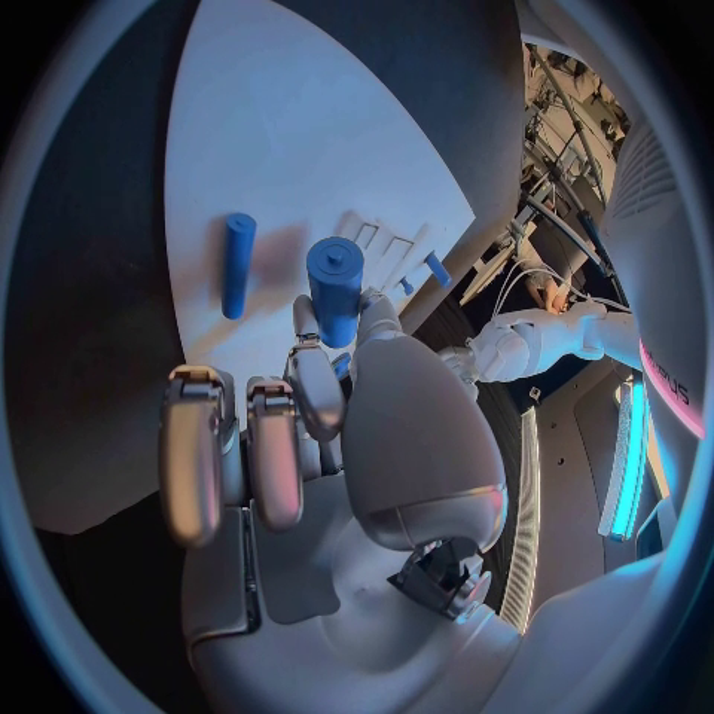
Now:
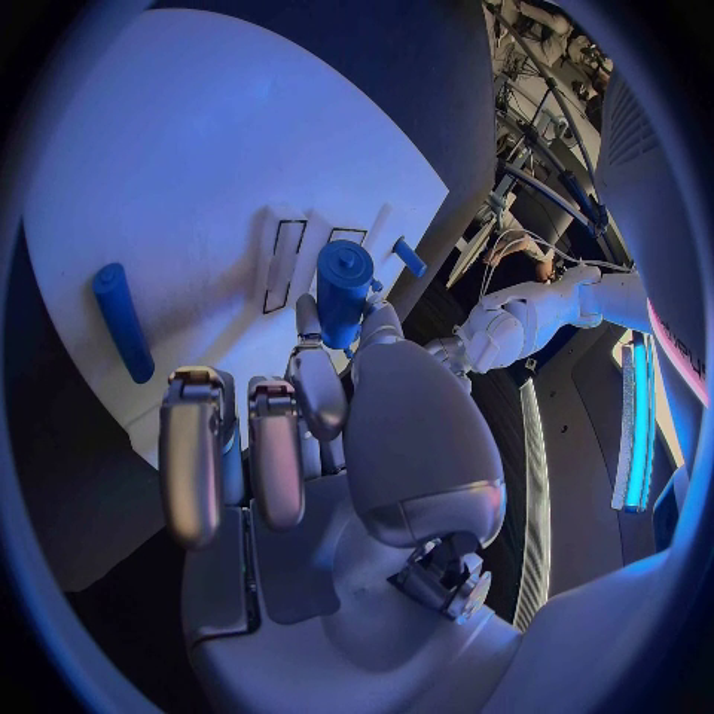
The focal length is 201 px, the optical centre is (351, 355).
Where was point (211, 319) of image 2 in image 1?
[289, 284]
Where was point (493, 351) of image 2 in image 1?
[499, 364]
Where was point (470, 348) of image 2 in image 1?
[480, 359]
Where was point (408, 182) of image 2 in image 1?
[445, 207]
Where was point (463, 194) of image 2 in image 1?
[487, 220]
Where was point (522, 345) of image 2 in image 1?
[527, 365]
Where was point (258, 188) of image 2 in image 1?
[350, 193]
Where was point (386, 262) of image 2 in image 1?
[416, 270]
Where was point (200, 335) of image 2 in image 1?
[276, 295]
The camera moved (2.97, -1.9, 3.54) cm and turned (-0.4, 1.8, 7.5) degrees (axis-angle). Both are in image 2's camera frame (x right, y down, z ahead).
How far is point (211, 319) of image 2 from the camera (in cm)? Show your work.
In image 1: (289, 284)
Lens distortion: too large to triangulate
Estimated depth ≈ 10.5 cm
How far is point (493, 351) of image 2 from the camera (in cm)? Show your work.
In image 1: (499, 364)
Lens distortion: too large to triangulate
Estimated depth ≈ 27.0 cm
